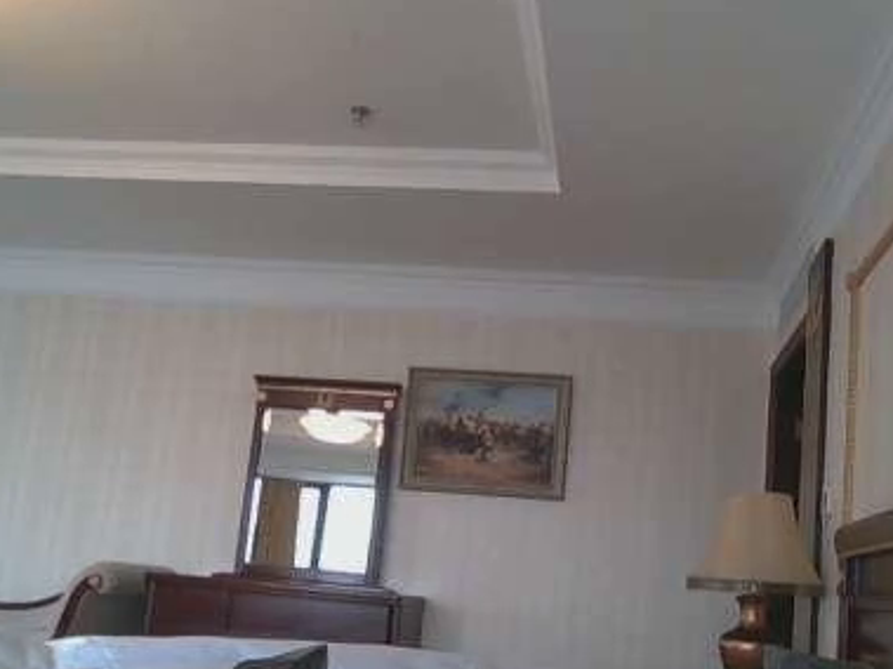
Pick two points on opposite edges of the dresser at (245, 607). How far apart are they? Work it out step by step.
Physical size ~ 115.3 cm
Opposite edges: (147, 603), (420, 615)
Size in the image = sqrt((420 - 147)**2 + (615 - 603)**2) = 273 px
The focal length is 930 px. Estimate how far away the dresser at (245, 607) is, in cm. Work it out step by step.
Depth = focal length * physical size / size in the image = 930 * 115.3 / 273 = 392.8 cm
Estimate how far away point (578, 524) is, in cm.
419.2
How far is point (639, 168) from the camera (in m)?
3.255
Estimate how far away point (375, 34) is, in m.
2.779
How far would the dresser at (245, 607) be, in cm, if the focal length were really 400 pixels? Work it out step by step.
Depth = focal length * physical size / size in the image = 400 * 115.3 / 273 = 168.9 cm
